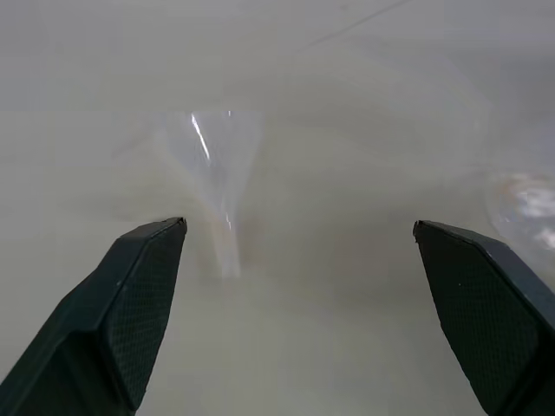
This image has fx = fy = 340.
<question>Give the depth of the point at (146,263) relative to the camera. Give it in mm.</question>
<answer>About 71mm.</answer>
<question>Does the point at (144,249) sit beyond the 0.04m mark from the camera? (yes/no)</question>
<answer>Yes</answer>
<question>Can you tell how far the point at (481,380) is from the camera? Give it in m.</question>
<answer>0.067m from the camera.</answer>
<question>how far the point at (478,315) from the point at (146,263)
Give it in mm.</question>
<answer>Around 70mm.</answer>
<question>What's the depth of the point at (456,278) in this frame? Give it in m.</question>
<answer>0.078m or so.</answer>
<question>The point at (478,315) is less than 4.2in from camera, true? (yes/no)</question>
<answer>Yes</answer>
